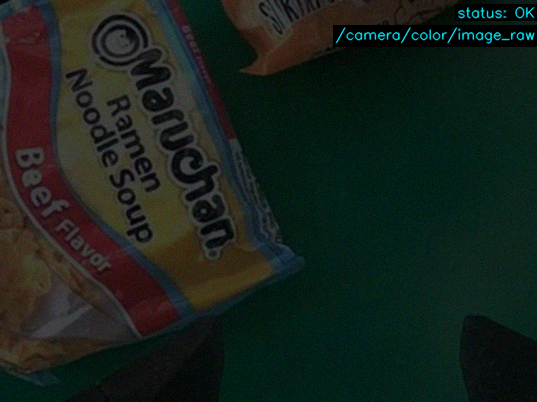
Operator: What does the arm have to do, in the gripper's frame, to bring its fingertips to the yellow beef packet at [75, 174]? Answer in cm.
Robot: Head 8.6 centimeters left, 1.5 centimeters up and 8.5 centimeters forward.
